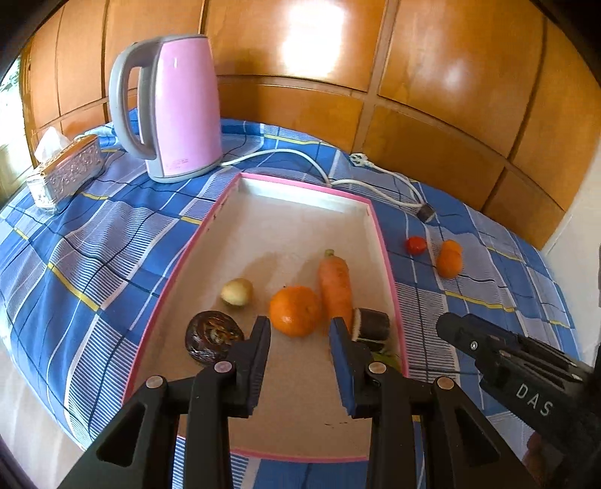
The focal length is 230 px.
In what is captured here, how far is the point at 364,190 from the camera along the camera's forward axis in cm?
35.1

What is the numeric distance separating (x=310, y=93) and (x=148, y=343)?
490 mm

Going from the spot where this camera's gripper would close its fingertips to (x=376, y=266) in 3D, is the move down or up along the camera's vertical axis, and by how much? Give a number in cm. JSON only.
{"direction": "up", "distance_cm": 3.0}

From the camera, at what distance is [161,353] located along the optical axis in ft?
0.474

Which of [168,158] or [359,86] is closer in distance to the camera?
[168,158]

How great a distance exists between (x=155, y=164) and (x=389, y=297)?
1.203 ft

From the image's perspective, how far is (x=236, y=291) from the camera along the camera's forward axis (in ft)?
0.578

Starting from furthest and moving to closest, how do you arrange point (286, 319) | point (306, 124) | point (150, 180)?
point (306, 124), point (150, 180), point (286, 319)

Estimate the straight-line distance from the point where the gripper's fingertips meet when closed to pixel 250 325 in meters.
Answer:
0.065

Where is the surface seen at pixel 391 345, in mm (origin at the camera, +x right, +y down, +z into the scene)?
(73, 65, 164)

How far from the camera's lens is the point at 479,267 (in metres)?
0.294

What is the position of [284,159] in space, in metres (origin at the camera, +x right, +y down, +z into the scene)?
(-0.027, -0.187, 0.394)

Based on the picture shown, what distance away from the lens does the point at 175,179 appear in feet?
1.019

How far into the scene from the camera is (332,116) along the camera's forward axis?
0.410 m

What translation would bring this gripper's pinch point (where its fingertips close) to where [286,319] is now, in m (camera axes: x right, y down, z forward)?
(-0.008, 0.006, 0.030)

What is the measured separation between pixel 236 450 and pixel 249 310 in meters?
0.115

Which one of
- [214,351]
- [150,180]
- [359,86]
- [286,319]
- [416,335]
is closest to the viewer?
[214,351]

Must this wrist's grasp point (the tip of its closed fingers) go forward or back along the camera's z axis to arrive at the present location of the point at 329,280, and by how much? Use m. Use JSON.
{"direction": "forward", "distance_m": 0.067}

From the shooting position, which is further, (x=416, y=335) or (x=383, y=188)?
(x=383, y=188)

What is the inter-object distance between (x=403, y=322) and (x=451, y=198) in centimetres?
38.2

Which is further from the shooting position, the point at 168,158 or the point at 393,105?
the point at 393,105

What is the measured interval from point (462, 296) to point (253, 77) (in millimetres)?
549

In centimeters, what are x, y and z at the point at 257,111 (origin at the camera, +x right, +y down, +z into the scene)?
(-9.0, -33.0, 42.2)

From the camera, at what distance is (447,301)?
23.9 cm

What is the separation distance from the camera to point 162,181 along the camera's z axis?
0.309 m

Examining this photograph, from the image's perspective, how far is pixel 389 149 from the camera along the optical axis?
0.434 meters

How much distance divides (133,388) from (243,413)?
0.101 metres
